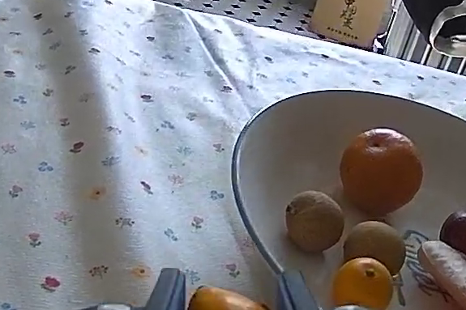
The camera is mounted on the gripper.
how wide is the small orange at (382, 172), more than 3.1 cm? yes
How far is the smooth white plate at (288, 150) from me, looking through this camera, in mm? Its depth is about 293 mm.
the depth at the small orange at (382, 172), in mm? Close to 288 mm.
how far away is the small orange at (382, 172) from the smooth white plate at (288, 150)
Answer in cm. About 4.8 cm.
